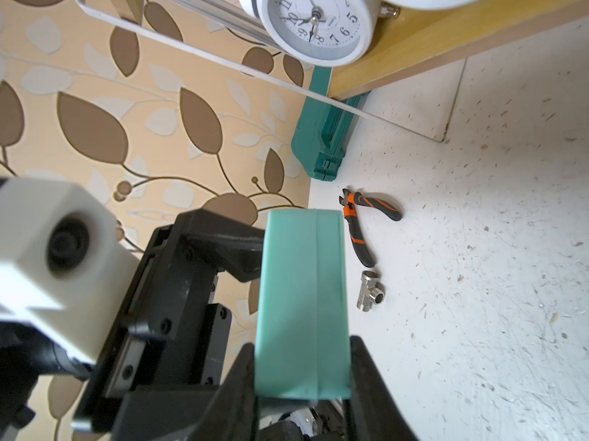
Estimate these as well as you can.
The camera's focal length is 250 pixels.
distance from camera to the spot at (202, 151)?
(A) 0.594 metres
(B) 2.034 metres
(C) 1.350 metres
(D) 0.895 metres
(A)
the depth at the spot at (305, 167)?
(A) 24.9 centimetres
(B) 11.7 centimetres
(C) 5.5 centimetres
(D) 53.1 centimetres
(D)
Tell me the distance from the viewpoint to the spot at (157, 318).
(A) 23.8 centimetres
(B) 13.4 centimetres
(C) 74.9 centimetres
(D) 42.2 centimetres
(B)
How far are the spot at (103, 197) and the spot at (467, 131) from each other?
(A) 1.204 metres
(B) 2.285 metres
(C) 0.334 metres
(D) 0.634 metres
(D)
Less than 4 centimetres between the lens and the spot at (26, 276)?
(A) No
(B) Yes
(A)
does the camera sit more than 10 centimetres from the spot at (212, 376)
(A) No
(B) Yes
(B)
